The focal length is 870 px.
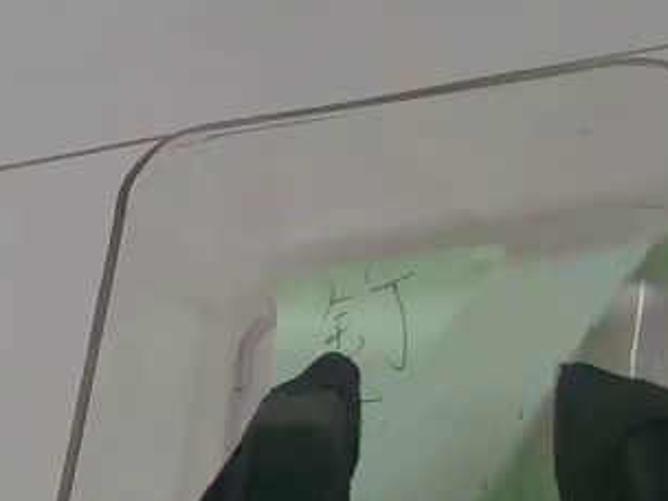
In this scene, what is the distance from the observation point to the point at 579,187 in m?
0.20

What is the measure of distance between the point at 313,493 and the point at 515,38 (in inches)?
7.58

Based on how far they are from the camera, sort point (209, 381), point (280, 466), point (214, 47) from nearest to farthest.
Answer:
point (280, 466) → point (209, 381) → point (214, 47)

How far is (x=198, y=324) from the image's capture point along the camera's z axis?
210 mm

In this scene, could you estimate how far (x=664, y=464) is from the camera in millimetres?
68

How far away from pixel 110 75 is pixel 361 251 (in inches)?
4.37

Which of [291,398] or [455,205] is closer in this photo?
[291,398]

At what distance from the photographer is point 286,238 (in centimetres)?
21.7

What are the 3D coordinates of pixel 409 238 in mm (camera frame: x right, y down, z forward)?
(18, -3, 208)

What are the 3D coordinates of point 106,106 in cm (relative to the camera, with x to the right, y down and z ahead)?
(-6.7, -4.2, 26.4)

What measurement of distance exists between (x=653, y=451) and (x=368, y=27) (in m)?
0.20

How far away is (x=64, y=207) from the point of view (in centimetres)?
24.2

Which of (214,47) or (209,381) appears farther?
(214,47)

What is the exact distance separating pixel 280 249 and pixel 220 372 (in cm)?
3.5

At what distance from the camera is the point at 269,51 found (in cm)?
26.1

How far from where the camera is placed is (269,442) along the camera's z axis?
0.245 feet

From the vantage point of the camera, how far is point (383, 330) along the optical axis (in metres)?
0.17
